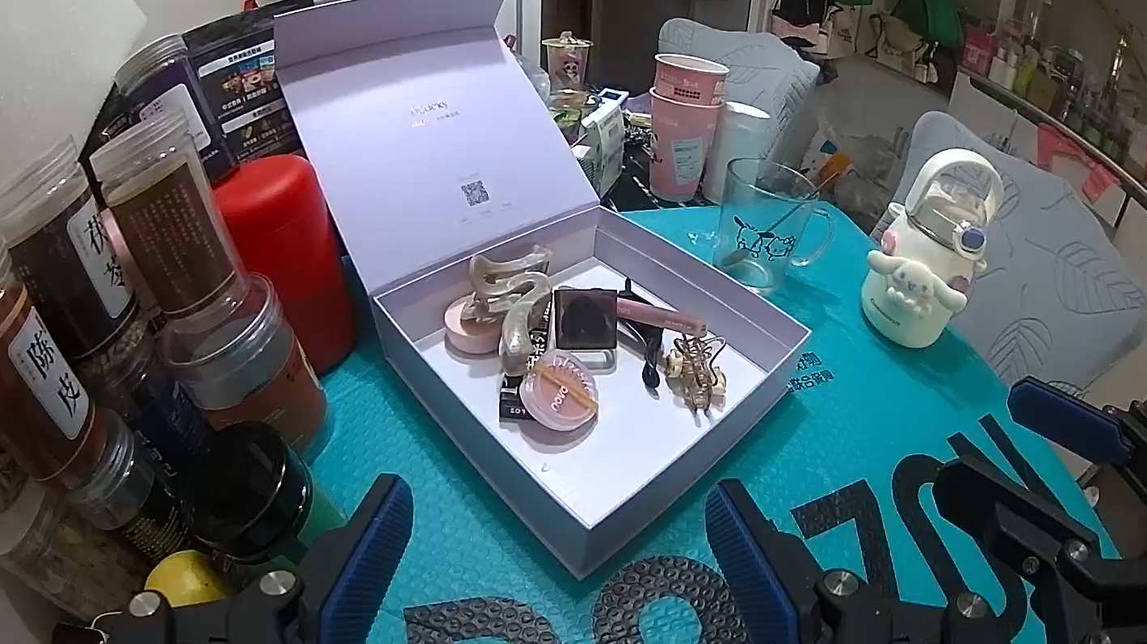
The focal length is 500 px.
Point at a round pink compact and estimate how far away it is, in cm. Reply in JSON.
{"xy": [558, 389], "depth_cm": 31.5}
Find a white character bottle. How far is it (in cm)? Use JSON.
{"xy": [926, 257], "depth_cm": 32.7}
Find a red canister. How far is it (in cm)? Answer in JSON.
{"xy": [271, 203], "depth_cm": 26.2}
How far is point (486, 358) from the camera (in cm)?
36.5
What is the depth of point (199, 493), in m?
0.19
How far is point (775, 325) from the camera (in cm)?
33.9
